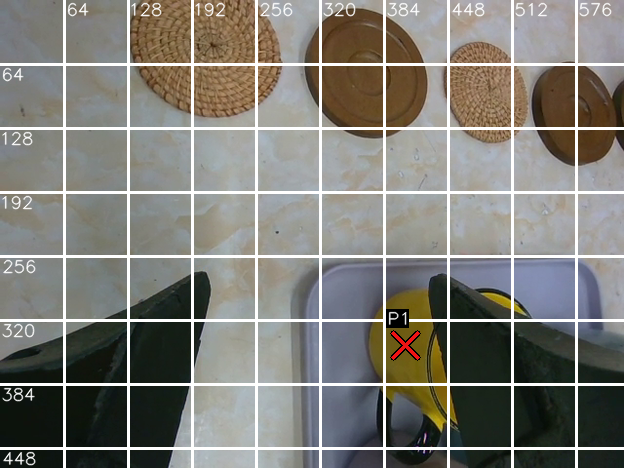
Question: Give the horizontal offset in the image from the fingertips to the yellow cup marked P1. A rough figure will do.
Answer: 2 inches to the right

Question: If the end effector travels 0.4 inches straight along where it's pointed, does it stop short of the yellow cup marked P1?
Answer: Yes

